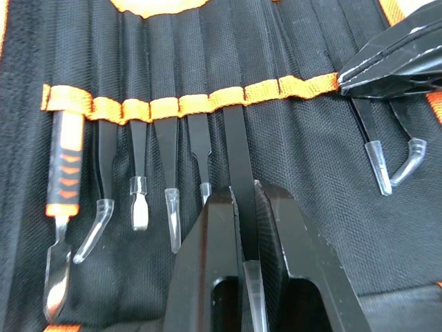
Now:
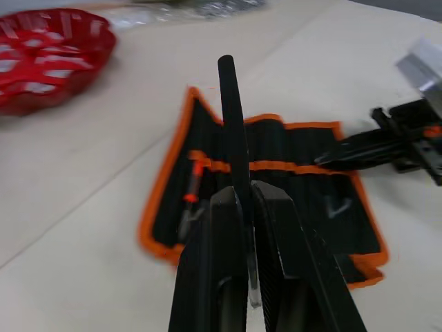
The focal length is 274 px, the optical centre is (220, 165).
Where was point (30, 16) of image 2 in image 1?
out of view
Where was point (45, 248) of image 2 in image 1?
out of view
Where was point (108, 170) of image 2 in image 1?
out of view
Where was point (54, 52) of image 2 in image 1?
out of view
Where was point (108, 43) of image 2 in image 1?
out of view
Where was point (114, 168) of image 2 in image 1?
out of view
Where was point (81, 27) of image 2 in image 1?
out of view
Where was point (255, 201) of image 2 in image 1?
on the gripper
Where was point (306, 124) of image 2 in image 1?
out of view
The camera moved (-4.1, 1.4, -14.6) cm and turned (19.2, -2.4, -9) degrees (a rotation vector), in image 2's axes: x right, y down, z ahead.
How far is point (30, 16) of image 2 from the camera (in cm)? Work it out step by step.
Match in image 1: out of view, so can't triangulate
Estimated depth ~ 41.6 cm
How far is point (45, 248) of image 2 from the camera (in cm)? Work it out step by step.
Match in image 1: out of view, so can't triangulate
Estimated depth ~ 23.9 cm
